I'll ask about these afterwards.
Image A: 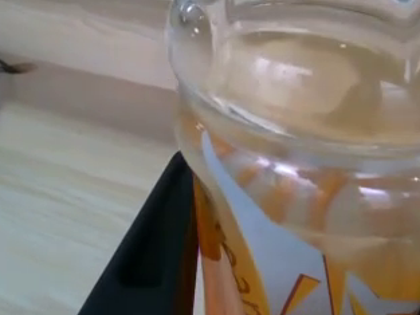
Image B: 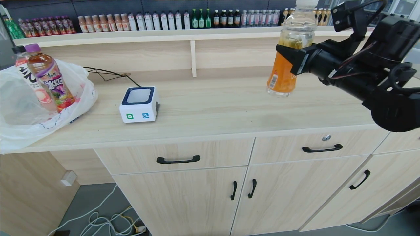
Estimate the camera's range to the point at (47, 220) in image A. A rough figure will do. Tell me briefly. Roughly 40 cm from the viewpoint.
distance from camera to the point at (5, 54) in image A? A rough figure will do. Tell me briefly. 75 cm or so.
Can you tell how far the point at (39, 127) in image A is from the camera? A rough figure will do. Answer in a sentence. The camera is 57 cm from the point at (39, 127) in image A.
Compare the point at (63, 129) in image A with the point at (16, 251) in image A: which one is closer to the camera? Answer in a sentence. The point at (16, 251) in image A is the nearer one.
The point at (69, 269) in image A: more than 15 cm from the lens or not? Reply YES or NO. YES
